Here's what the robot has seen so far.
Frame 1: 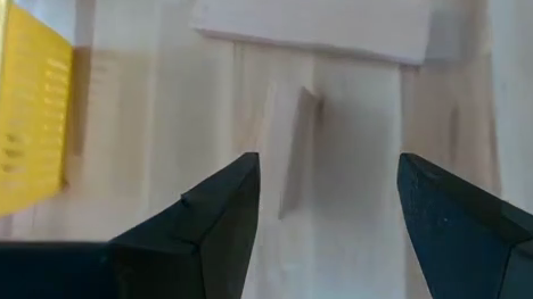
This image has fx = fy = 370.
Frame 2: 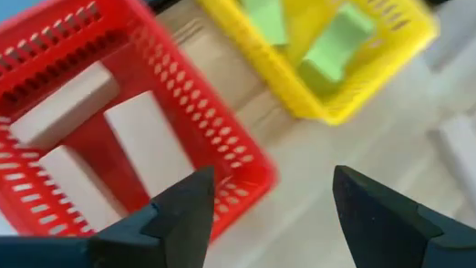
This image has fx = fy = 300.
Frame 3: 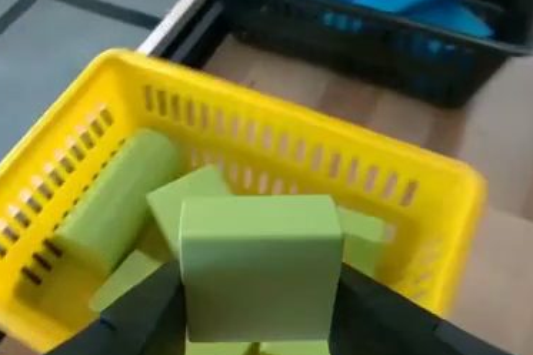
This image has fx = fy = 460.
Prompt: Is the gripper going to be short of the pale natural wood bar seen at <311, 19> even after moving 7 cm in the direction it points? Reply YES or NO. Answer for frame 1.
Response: YES

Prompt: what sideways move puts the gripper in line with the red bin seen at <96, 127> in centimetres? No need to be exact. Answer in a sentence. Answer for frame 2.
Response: The side-to-side move that centers the gripper on the red bin seen at <96, 127> is 12 cm left.

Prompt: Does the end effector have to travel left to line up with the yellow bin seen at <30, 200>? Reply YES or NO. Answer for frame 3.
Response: YES

